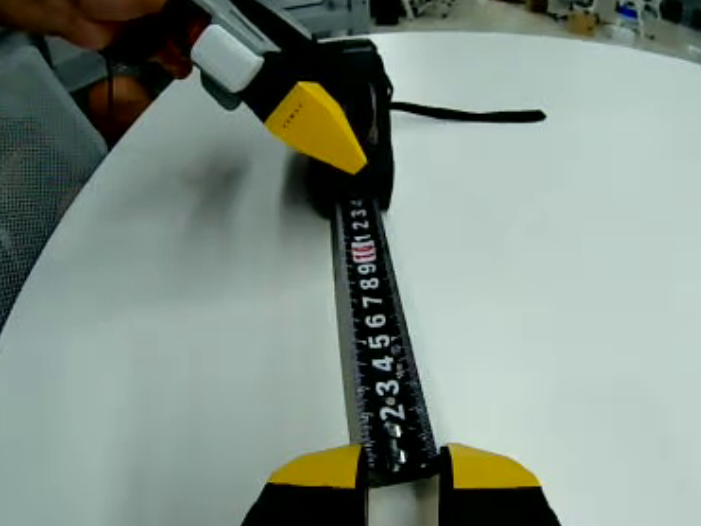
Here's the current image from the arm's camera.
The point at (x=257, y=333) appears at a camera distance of 0.177 meters.
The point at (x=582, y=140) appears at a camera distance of 0.269 meters.
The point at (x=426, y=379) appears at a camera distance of 0.152 meters.
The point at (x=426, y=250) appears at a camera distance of 0.202 meters.
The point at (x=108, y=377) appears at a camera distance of 0.164 meters.
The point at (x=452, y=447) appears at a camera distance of 0.099 meters.
